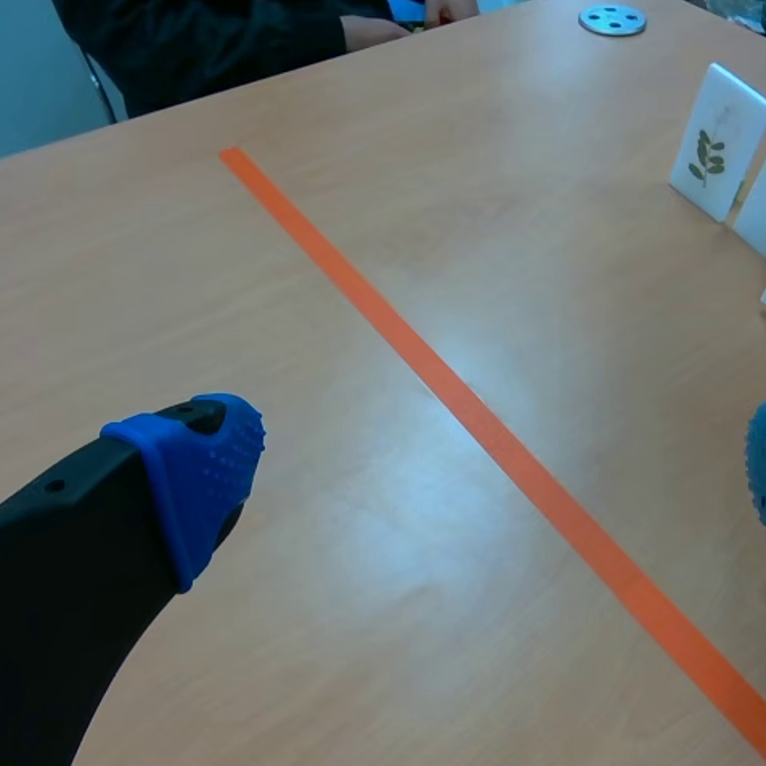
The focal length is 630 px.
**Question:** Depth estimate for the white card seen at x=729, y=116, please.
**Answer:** 442 millimetres

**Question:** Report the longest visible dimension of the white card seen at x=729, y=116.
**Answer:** 86 millimetres

